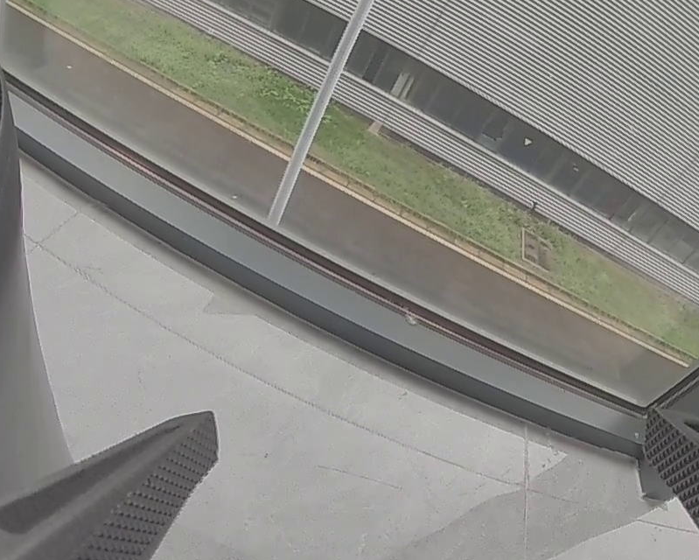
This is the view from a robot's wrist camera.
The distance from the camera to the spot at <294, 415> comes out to 23.1 inches.
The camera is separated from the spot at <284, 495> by 20.4 inches.
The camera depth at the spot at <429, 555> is 20.6 inches.
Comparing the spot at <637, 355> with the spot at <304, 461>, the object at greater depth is the spot at <637, 355>.
